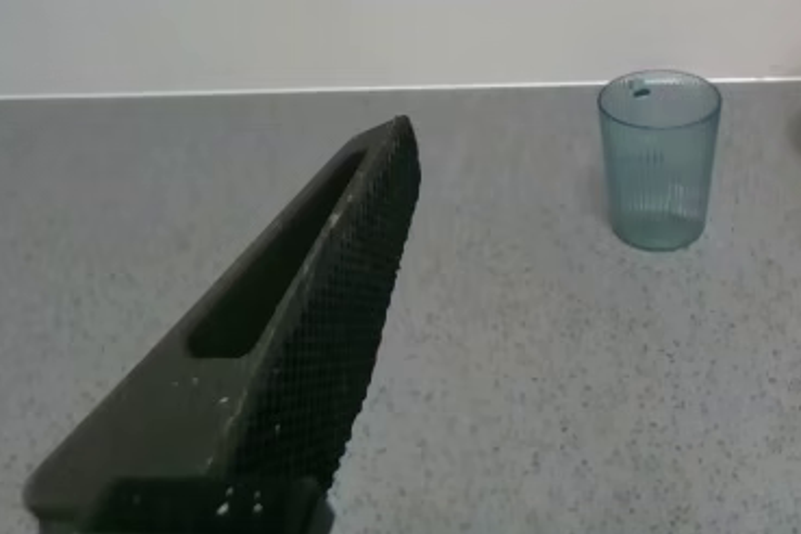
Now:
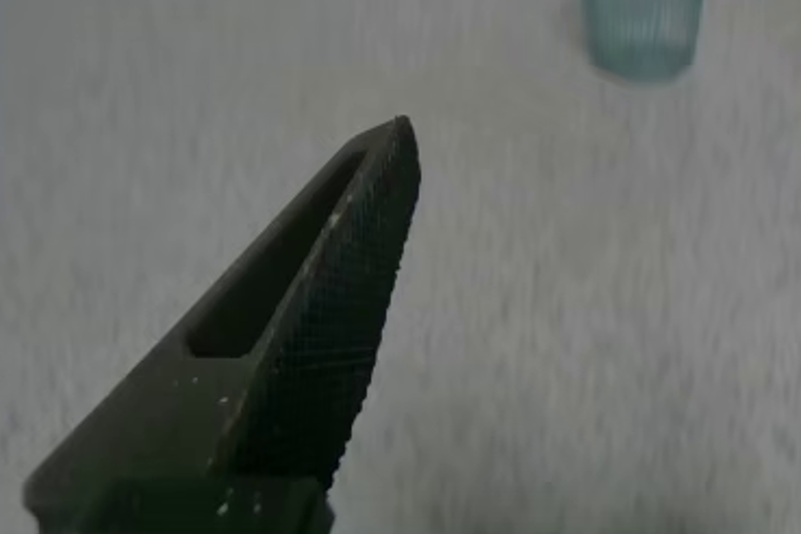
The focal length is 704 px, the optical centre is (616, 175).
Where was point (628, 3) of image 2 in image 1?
[646, 185]
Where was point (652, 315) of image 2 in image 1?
[664, 467]
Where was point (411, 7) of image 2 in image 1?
[455, 175]
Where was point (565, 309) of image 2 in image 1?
[588, 459]
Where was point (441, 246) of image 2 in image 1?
[479, 397]
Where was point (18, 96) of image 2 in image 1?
[113, 248]
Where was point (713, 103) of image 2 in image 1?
[719, 270]
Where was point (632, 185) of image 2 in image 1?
[648, 345]
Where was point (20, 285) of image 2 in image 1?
hidden
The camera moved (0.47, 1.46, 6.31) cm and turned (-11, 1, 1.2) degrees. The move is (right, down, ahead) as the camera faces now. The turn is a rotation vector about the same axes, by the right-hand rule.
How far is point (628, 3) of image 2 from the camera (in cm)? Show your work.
In image 1: (646, 185)
Lens distortion: small
Corrected for the turn = (646, 185) rotated by (11, -1, -1.2) degrees = (633, 48)
Disparity in y = 48 - 3 = 45 px
Pixels from centre = 48 - 175 = -127 px
Depth = (focal length · move down - pixels from centre · move ahead) / disparity = (704 · 1.46 - (-127) · 6.31) / 45 = (1027.84 - (-801.37)) / 45 = 1829.21 / 45 = 40.6 cm
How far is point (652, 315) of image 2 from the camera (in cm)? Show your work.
In image 1: (664, 467)
Lens distortion: small
Corrected for the turn = (664, 467) rotated by (11, -1, -1.2) degrees = (654, 318)
Disparity in y = 318 - 315 = 3 px, too small to triangulate
Depth ≈ 32.1 cm
